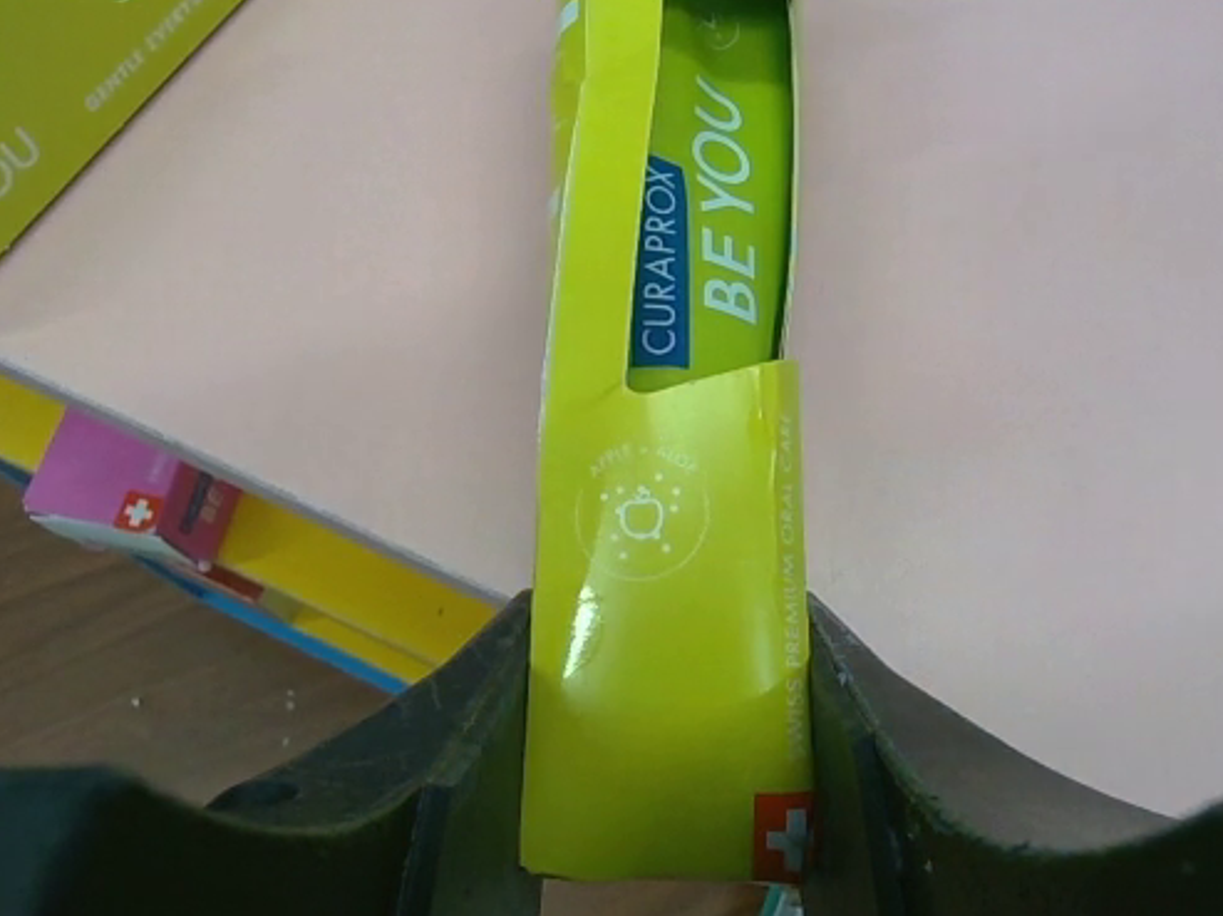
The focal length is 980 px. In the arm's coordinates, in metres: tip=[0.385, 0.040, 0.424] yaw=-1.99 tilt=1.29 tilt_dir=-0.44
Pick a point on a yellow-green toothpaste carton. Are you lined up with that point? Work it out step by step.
Yellow-green toothpaste carton: pixel (673, 381)
Spot straight below the gripper: (670, 611)
Gap right in the image ~ -0.001 m
Gap up in the image ~ 0.018 m
Image right, in the arm's axes = (cos(yaw), sin(yaw)) = (cos(-1.99), sin(-1.99)) = (-0.407, -0.913)
Image up, in the arm's axes = (-sin(yaw), cos(yaw)) = (0.913, -0.407)
Move = gap right * image right + gap up * image up = -0.001 * (-0.407, -0.913) + 0.018 * (0.913, -0.407) = (0.017, -0.006) m
Target = tip + move = (0.385, 0.040) + (0.017, -0.006) = (0.402, 0.034) m
Length of the move = sqrt(0.017**2 + (-0.006)**2) = 0.018 m
Lined up (within 0.02 m)? 0.018 < 0.02, so yes
